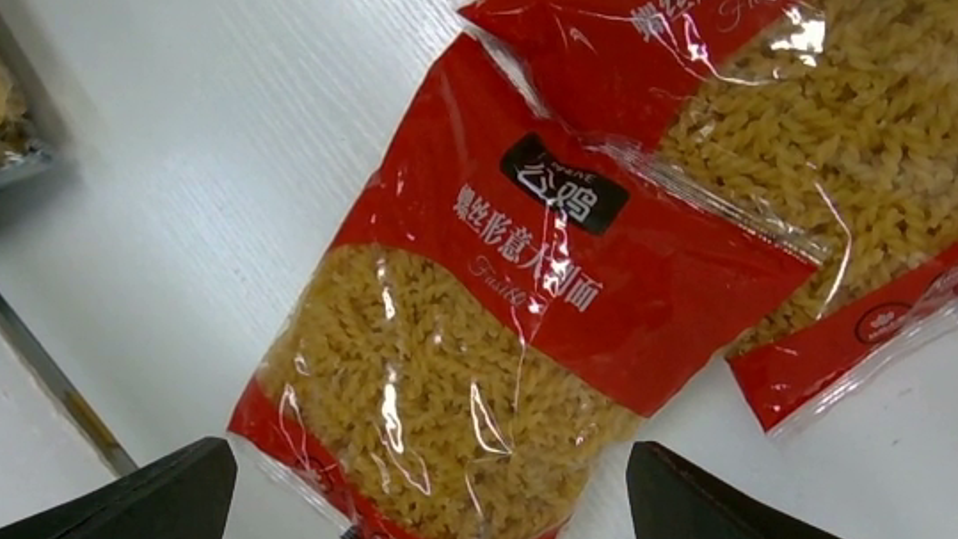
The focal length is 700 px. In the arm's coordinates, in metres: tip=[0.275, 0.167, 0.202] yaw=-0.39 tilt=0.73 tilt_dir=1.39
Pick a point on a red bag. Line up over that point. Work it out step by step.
Red bag: pixel (512, 297)
Going straight down, the gripper lands at: (506, 358)
Gap right in the image ≈ 0.004 m
Gap up in the image ≈ 0.025 m
Image right, in the arm's axes = (cos(yaw), sin(yaw)) = (cos(-0.39), sin(-0.39)) = (0.925, -0.380)
Image up, in the arm's axes = (-sin(yaw), cos(yaw)) = (0.380, 0.925)
Move = gap right × image right + gap up × image up = 0.004 × (0.925, -0.380) + 0.025 × (0.380, 0.925) = (0.013, 0.022) m
Target = tip + move = (0.275, 0.167) + (0.013, 0.022) = (0.288, 0.189) m
Distance to move = √(0.013² + 0.022²) = 0.026 m
Lined up already (within 0.02 m)? 0.026 ≥ 0.02, so no
